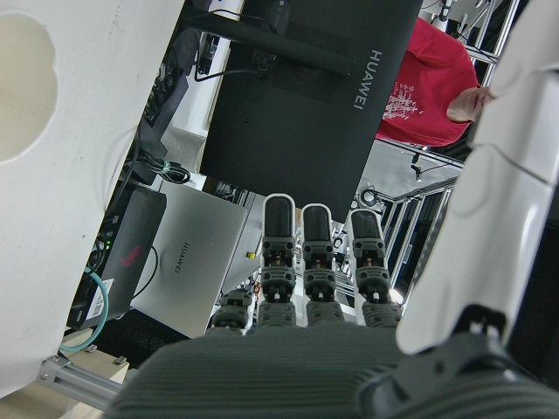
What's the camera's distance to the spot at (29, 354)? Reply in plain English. 0.527 m.
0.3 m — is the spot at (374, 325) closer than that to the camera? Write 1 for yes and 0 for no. 1
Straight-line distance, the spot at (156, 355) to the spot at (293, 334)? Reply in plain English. Just about 0.033 m.
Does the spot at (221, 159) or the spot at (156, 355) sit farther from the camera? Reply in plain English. The spot at (221, 159), it's more distant.
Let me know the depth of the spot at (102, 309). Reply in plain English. It's 0.739 m away.
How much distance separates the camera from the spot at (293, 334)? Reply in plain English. Maybe 0.102 m.
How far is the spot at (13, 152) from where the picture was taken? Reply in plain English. It's roughly 0.232 m from the lens.
